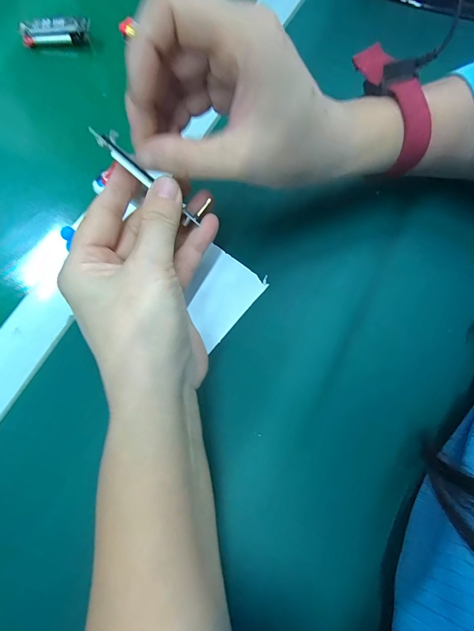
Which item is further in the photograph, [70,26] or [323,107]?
[70,26]

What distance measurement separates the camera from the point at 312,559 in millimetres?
196

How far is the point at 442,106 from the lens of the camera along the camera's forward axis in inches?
7.82

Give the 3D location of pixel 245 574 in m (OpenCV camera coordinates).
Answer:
(0.005, 0.144, 0.179)

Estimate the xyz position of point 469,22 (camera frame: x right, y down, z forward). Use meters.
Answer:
(0.227, -0.286, 0.314)

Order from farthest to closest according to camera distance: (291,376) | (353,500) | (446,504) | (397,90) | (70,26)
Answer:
1. (70,26)
2. (291,376)
3. (353,500)
4. (397,90)
5. (446,504)

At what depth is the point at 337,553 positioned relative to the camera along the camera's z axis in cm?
20.1

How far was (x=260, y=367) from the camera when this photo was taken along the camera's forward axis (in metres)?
0.260

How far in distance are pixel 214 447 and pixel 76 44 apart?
0.394 m

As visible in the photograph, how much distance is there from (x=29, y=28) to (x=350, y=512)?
1.638 feet

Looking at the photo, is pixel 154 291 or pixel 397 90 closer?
pixel 154 291

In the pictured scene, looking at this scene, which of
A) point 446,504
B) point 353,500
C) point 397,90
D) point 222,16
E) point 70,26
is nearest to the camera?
point 222,16

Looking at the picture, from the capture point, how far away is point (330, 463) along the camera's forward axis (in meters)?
0.233

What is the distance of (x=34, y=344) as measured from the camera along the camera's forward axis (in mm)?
223

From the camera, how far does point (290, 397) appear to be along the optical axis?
255mm

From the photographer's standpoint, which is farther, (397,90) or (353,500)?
(353,500)

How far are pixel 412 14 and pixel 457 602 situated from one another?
0.466 metres

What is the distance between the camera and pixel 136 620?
0.122m

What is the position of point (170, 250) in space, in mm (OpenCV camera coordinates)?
(-33, -32, 157)

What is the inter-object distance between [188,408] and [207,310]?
0.088 meters

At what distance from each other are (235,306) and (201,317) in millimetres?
25

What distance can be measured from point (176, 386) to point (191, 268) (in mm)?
75

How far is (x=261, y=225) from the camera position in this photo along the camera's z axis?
249 millimetres
